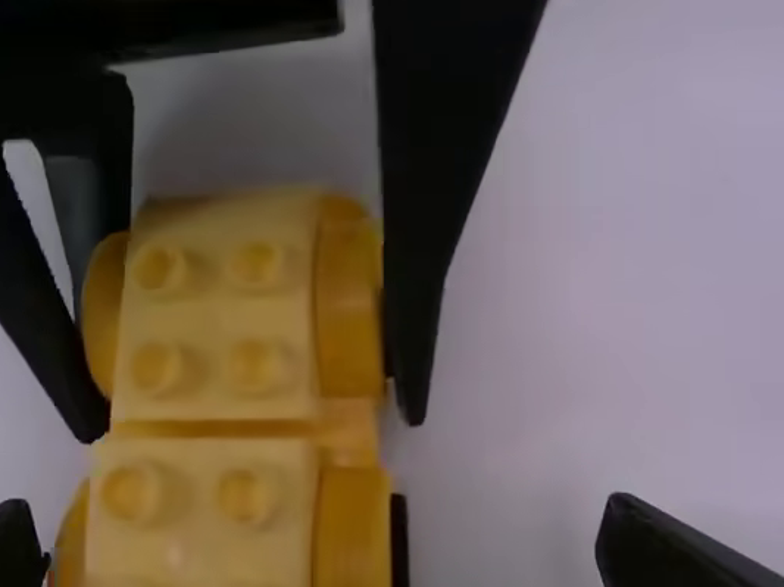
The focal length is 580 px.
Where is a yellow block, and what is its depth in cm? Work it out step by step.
Position in the image: (353, 550)
Endpoints: (313, 567), (390, 565)
Apparent size = √((390 − 313)² + (567 − 565)²) = 77 px
Physical size ≈ 1.1 cm
Depth = focal length × physical size / apparent size = 580 × 1.1 / 77 = 8.3 cm
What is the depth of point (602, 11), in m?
0.16
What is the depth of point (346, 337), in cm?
9.4
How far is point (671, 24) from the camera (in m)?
0.15
